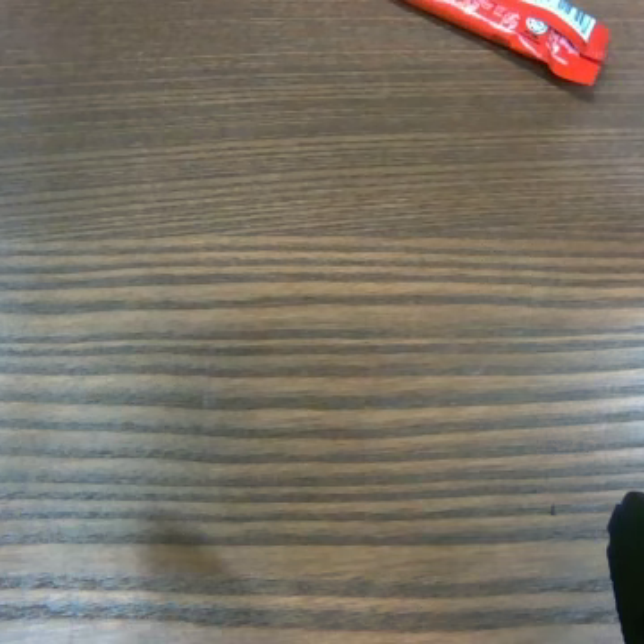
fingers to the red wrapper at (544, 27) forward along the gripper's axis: 16.0 cm.
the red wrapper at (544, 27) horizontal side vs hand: Right.
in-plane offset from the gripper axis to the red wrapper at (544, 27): 8.4 cm right, 7.6 cm up.
